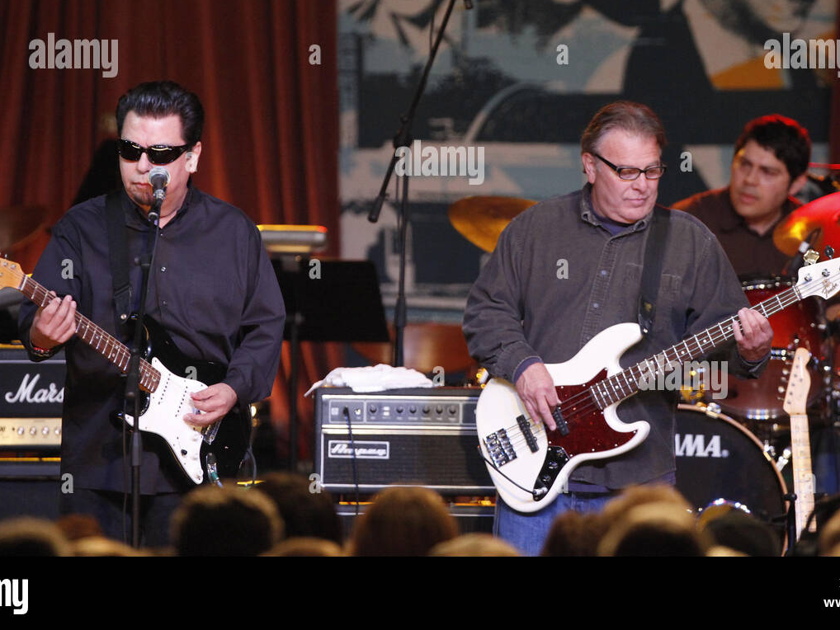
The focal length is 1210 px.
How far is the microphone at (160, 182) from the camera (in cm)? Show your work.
Edge pixels: (161, 166), (161, 202)
True size across the view ≈ 11.2 cm
Size in the image = 202 - 166 = 36 px
Depth = focal length · true size / size in the image = 1210 · 11.2 / 36 = 376.4 cm
